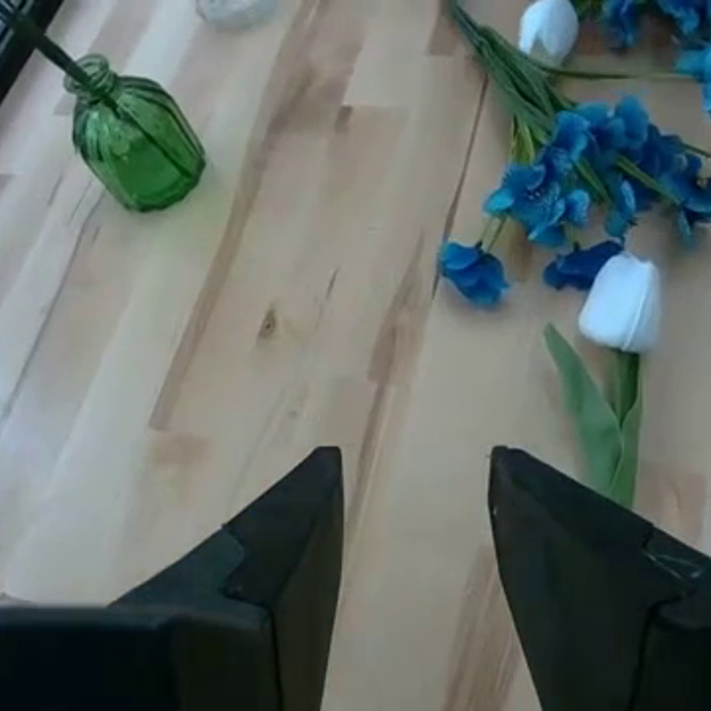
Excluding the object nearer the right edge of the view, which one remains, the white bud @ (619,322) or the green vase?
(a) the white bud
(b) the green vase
b
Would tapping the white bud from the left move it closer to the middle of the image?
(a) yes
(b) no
b
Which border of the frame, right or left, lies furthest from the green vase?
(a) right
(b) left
a
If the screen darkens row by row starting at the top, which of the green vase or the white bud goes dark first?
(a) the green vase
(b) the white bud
a
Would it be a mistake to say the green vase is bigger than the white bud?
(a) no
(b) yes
a
